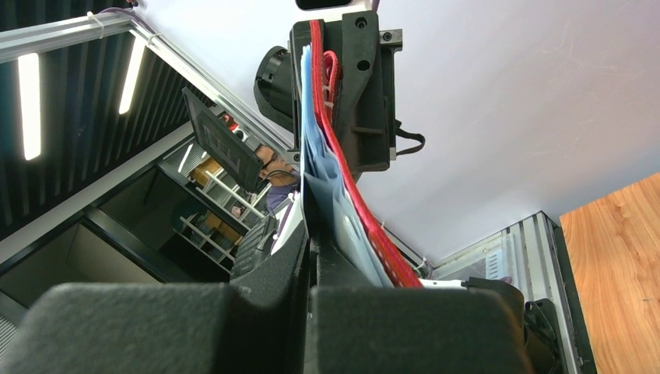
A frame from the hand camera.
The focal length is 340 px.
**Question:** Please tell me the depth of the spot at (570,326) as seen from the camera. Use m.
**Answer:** 0.471 m

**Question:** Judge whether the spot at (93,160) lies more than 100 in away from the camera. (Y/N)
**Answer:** Y

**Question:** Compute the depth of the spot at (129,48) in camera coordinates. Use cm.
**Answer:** 297.0 cm

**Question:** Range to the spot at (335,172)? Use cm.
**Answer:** 11.1 cm

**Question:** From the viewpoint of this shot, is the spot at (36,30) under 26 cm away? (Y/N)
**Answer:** N

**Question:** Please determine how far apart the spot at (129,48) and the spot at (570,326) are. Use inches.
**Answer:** 140.5 in

